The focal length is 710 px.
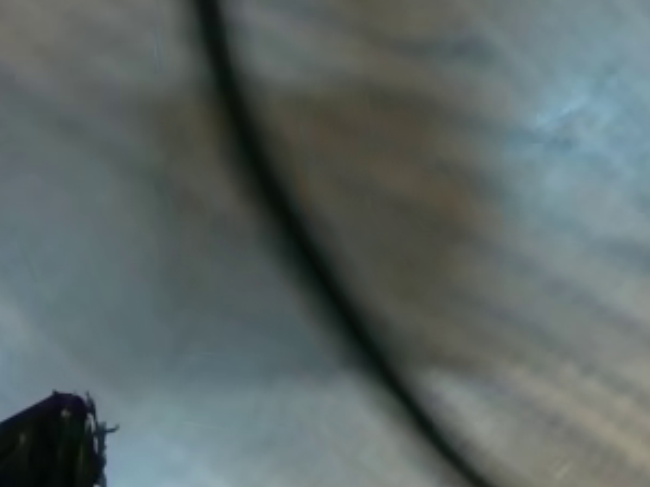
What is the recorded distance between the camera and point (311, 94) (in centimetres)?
16.9

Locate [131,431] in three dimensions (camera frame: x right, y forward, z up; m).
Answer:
(-0.049, 0.197, -0.048)

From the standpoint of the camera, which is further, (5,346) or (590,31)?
(5,346)

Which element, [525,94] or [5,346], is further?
[5,346]

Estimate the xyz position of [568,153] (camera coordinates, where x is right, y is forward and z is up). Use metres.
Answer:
(0.060, 0.168, 0.022)

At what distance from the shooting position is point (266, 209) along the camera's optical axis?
0.177 m

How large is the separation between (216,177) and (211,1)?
0.136 ft

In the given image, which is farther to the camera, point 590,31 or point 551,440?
point 551,440

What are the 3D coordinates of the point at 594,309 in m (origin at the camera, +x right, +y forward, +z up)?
(0.071, 0.179, -0.018)

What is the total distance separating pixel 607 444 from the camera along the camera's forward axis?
0.622ft

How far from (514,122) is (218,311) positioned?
0.088 metres

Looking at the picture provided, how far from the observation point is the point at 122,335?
0.622 ft

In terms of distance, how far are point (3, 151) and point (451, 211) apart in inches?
4.23

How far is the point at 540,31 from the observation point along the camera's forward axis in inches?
6.32

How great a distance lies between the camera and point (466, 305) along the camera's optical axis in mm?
181

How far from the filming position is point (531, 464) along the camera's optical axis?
19.3 centimetres

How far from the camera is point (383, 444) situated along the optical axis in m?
0.194

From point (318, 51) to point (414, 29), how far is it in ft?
0.076

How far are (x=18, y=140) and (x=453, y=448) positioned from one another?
0.134m

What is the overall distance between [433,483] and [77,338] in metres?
0.101

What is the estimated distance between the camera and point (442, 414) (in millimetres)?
190
